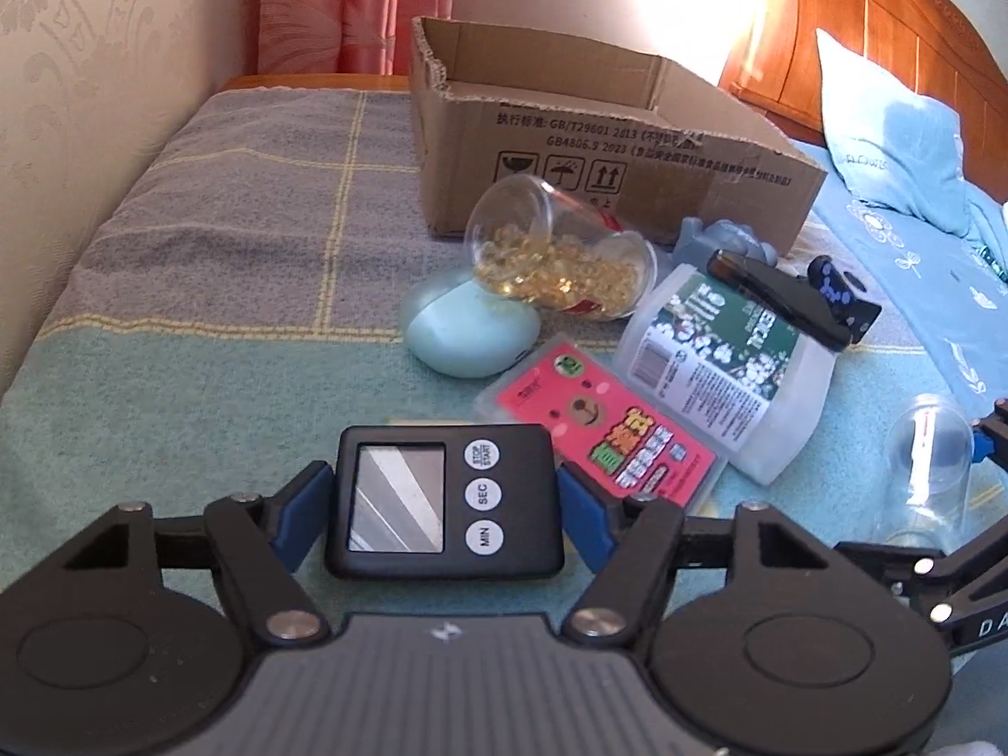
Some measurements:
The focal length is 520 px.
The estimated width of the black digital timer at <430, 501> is 6.3 cm.
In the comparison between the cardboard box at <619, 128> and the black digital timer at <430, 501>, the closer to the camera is the black digital timer.
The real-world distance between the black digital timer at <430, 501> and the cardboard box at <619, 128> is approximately 19.1 cm.
